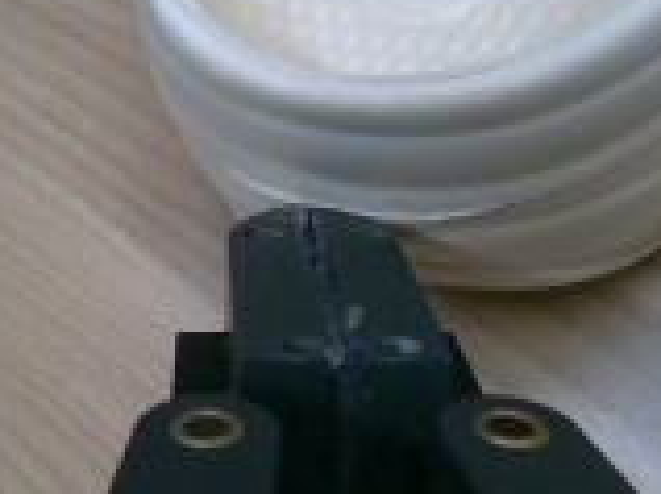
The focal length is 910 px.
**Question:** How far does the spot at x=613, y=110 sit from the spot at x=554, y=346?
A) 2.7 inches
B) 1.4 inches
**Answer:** B

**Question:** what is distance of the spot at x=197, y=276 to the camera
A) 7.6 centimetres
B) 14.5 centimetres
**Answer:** B

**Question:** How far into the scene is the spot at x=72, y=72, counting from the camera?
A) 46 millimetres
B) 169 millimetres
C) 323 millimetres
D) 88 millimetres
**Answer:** B

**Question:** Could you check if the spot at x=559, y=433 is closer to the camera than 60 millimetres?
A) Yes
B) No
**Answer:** B

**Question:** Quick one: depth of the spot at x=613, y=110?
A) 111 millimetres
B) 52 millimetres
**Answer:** A

